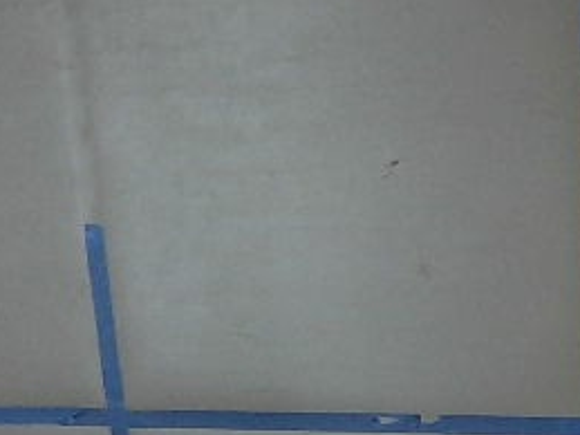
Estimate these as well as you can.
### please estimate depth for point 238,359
Somewhere near 52.9 centimetres.

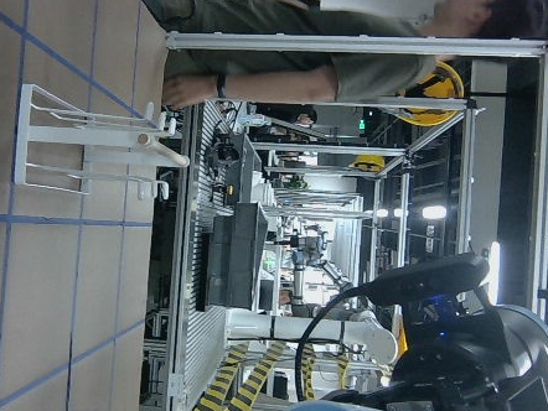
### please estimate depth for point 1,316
Somewhere near 70.6 centimetres.

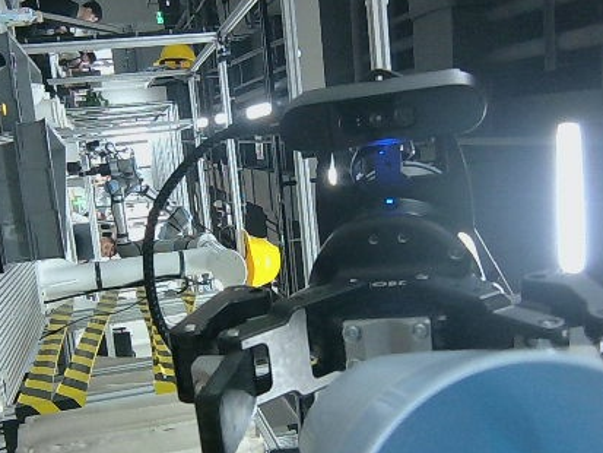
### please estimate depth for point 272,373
Somewhere near 24.3 centimetres.

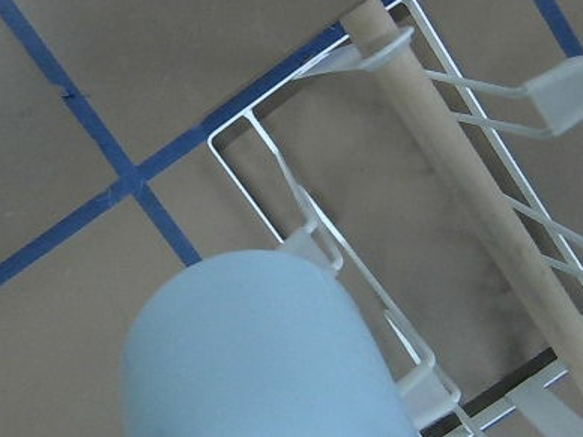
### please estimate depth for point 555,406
Somewhere near 40.9 centimetres.

